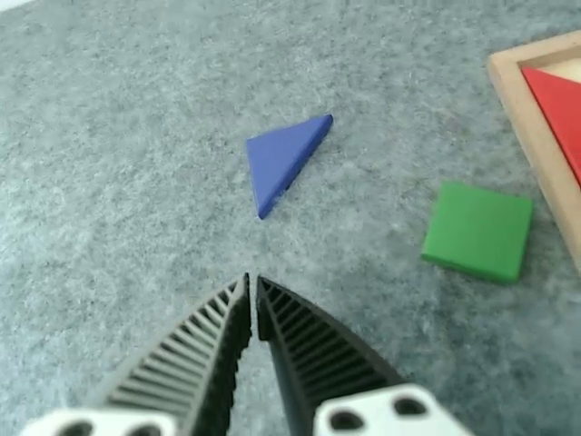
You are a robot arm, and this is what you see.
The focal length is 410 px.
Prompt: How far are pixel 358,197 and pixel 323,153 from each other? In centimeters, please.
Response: Approximately 3.1 cm.

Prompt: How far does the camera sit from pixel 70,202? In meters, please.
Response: I'd estimate 0.228 m.

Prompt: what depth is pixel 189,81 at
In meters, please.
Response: About 0.248 m from the camera.

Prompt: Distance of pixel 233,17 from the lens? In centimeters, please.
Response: Around 26.3 cm.

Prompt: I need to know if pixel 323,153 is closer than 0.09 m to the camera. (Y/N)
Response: N.

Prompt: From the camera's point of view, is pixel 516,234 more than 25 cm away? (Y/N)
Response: N.

